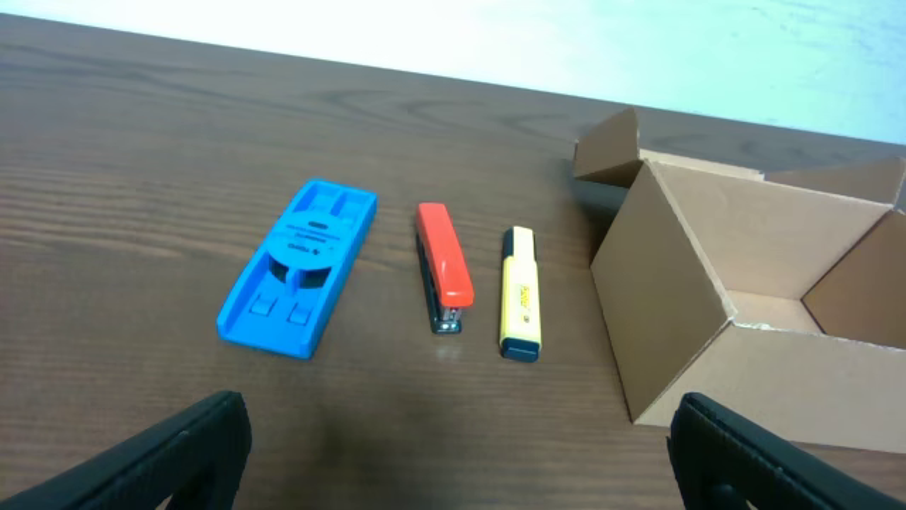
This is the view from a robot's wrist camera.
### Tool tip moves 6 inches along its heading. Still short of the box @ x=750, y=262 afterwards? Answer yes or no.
yes

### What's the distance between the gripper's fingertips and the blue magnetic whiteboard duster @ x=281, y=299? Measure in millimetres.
roughly 204 millimetres

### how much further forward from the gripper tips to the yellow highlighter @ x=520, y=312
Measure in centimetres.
Estimated 17.9 centimetres.

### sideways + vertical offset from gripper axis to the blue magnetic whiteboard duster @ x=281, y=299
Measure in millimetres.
It's 103 millimetres to the left and 70 millimetres down in the gripper's frame.

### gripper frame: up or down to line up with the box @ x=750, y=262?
To aim directly at the box @ x=750, y=262, the end effector must shift, in its own frame, down.

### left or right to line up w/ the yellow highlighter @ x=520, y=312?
Going by the photo, right.

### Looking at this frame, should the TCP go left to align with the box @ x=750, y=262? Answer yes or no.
no

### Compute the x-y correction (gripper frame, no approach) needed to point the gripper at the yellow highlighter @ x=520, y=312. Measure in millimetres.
The alignment correction needed for the yellow highlighter @ x=520, y=312 in the gripper's frame is 41 millimetres to the right and 91 millimetres down.

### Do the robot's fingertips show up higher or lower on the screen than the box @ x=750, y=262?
The robot's fingertips are lower in the image.

